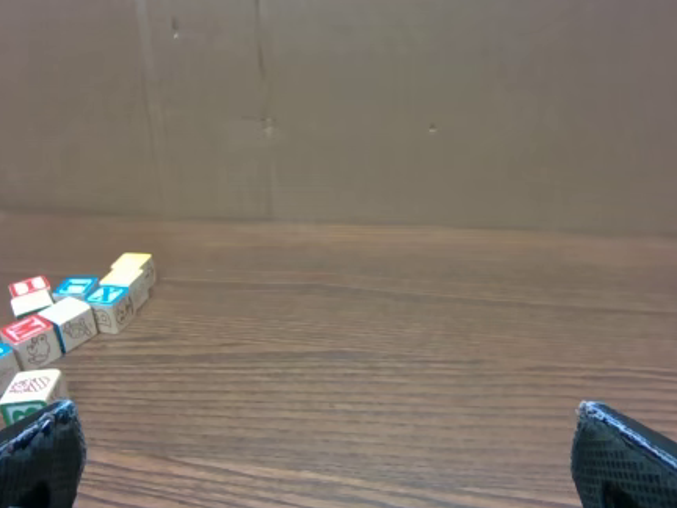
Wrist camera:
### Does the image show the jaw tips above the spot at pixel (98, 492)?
Yes.

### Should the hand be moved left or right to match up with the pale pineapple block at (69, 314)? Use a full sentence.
Relative to the gripper, the pale pineapple block at (69, 314) is on the left.

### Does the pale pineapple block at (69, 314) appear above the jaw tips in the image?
Yes.

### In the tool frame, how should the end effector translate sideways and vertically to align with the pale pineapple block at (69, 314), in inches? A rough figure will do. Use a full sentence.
The alignment correction needed for the pale pineapple block at (69, 314) in the gripper's own frame is 8 in left and 6 in down.

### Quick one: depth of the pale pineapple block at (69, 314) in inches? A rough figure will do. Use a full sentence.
Looking through the camera, the pale pineapple block at (69, 314) is about 16 in away.

